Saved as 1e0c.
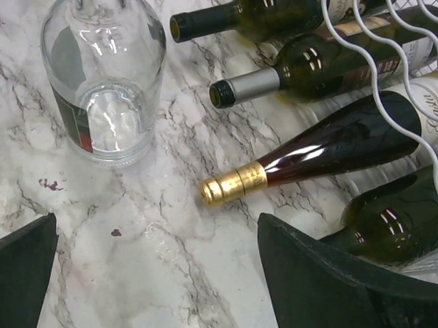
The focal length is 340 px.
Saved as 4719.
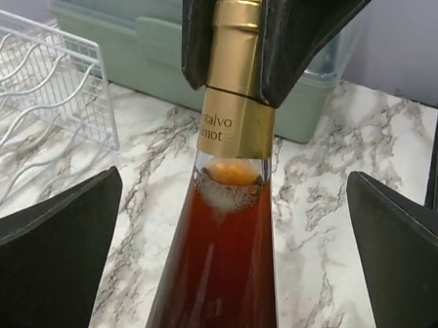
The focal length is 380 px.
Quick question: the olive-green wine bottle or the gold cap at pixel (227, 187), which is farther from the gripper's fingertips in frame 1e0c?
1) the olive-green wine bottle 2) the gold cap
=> 1)
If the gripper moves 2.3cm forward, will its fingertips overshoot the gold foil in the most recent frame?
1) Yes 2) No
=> 1)
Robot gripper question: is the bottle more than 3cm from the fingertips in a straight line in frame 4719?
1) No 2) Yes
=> 2)
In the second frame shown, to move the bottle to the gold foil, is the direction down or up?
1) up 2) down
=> 1)
